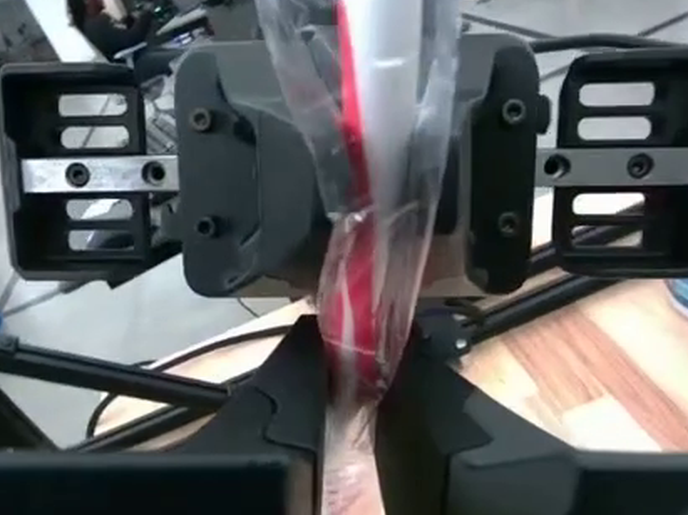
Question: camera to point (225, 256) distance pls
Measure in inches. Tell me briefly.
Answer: Point (225, 256) appears at a camera distance of 4.9 inches.

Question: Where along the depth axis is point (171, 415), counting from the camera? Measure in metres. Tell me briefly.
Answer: Seen from the camera, point (171, 415) lies at a depth of 0.561 metres.

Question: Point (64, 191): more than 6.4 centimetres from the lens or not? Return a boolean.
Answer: true

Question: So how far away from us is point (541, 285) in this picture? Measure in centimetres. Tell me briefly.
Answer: The distance from the camera to point (541, 285) is 56.0 centimetres.

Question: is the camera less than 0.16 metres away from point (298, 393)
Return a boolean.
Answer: true

